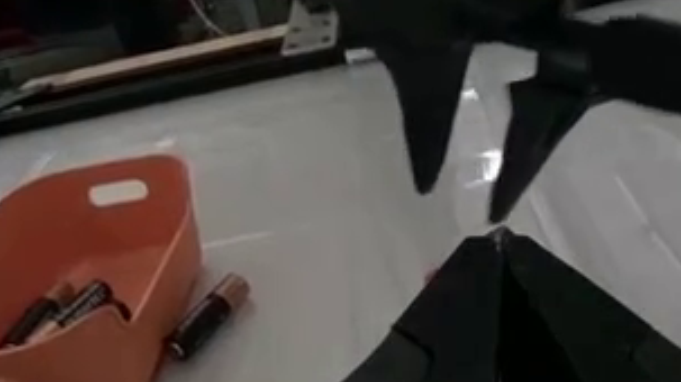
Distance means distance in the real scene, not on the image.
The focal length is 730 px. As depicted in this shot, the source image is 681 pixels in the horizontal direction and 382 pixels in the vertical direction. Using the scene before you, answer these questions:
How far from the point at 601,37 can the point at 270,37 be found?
522 mm

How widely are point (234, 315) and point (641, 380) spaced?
32.3cm

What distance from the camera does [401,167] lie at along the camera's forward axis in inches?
18.38

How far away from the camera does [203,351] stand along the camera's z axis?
35.5cm

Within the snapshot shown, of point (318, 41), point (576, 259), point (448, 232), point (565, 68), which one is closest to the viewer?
point (565, 68)

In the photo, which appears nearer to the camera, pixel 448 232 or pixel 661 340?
pixel 661 340

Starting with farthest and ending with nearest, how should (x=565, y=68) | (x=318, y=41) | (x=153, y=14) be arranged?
(x=153, y=14) → (x=318, y=41) → (x=565, y=68)

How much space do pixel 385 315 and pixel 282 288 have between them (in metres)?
0.064

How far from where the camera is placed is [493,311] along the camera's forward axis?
0.079 meters

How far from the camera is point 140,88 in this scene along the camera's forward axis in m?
0.689

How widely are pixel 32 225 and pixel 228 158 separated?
0.504 feet

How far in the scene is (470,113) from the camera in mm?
514

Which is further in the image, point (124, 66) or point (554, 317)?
point (124, 66)

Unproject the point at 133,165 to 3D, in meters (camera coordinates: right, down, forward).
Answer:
(-0.113, -0.015, 0.421)

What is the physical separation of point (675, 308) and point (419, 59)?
0.503 ft

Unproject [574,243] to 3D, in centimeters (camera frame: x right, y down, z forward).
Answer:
(11.7, 2.6, 35.3)

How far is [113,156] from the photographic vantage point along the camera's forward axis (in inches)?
23.43

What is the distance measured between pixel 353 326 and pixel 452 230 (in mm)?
83

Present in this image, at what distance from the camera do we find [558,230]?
1.200 feet

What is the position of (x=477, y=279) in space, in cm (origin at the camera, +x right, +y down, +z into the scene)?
(1.7, 1.1, 8.8)

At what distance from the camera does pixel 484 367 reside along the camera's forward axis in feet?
0.219

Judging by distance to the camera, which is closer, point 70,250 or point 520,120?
point 520,120

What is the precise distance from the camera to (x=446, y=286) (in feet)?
0.284
